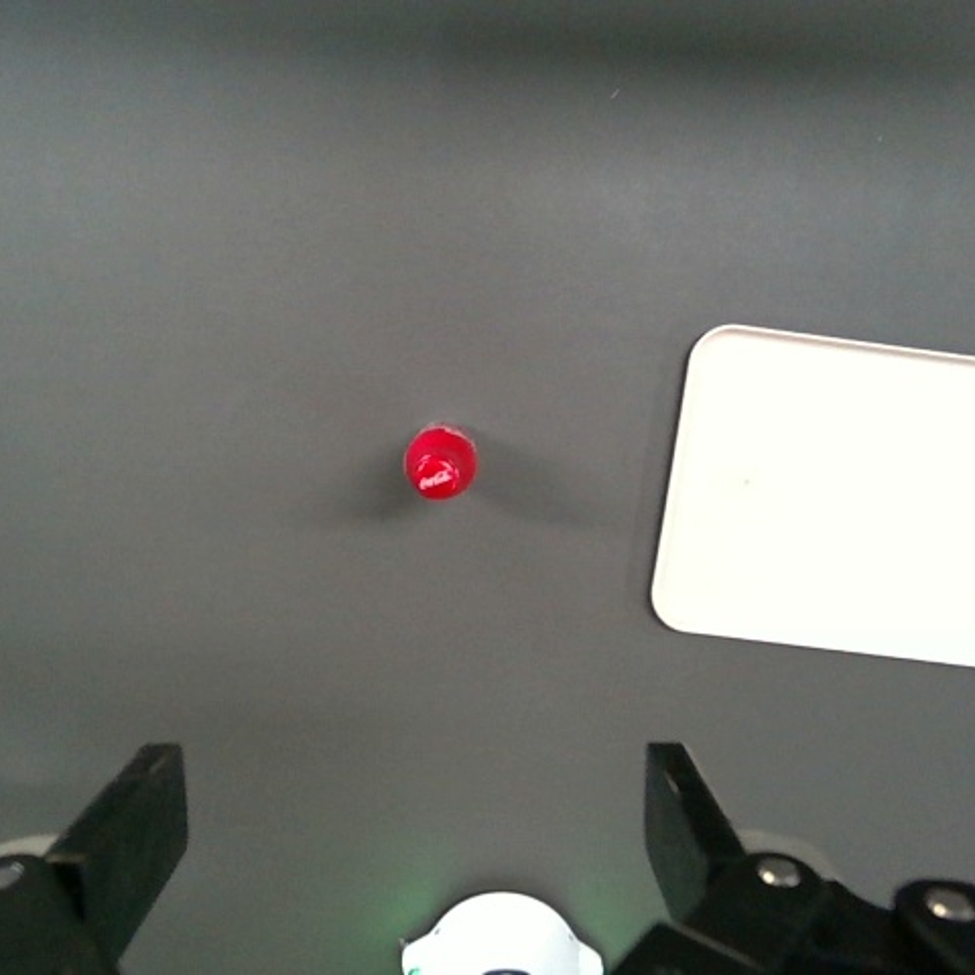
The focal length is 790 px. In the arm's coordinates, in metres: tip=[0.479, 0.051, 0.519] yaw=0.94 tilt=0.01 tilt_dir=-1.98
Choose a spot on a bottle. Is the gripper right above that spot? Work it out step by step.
Bottle: pixel (439, 466)
Where the gripper would land: (454, 473)
Offset right in the image ≈ -0.007 m
Offset up in the image ≈ 0.022 m
Image right, in the arm's axes = (cos(yaw), sin(yaw)) = (cos(0.94), sin(0.94)) = (0.590, 0.808)
Image up, in the arm's axes = (-sin(yaw), cos(yaw)) = (-0.808, 0.590)
Move = offset right × image right + offset up × image up = -0.007 × (0.590, 0.808) + 0.022 × (-0.808, 0.590) = (-0.022, 0.007) m
Goal = tip + move = (0.479, 0.051) + (-0.022, 0.007) = (0.457, 0.058) m
Distance to move = √((-0.022)² + 0.007²) = 0.023 m
Lined up (within 0.02 m)? 0.023 ≥ 0.02, so no
